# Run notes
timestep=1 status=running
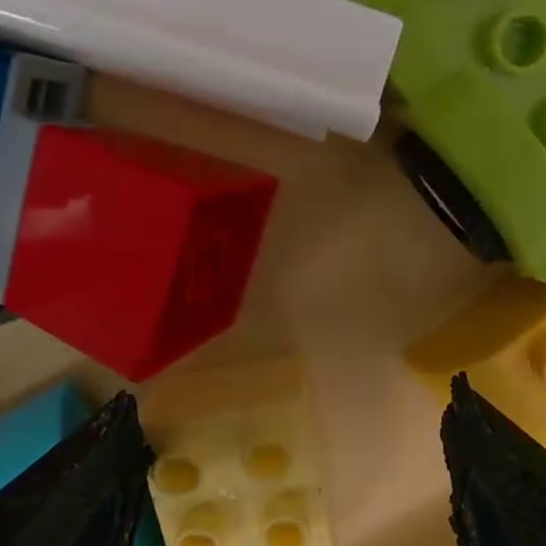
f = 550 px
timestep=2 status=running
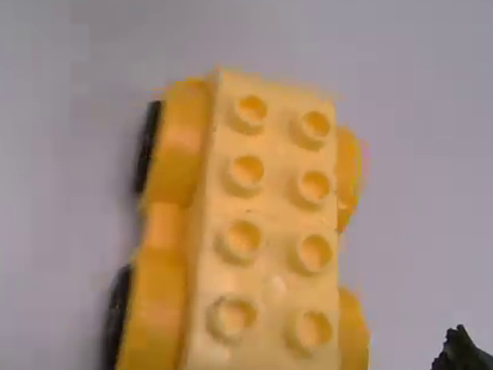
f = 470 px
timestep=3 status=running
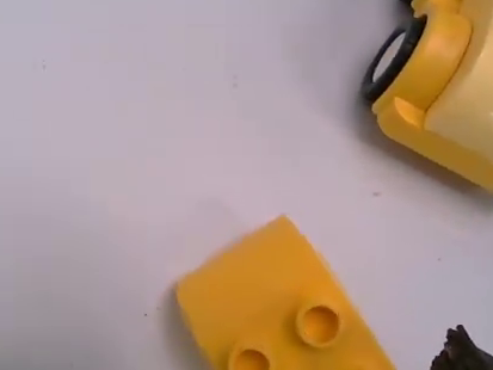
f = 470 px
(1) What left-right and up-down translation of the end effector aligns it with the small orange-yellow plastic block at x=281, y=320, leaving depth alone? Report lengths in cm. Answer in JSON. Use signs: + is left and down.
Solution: {"left_cm": -1.8, "down_cm": -0.7}
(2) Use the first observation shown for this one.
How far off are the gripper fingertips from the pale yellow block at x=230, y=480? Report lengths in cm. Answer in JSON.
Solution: {"result_cm": 1.6}
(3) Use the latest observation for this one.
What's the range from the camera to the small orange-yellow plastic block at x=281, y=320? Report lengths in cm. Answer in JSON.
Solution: {"result_cm": 9.8}
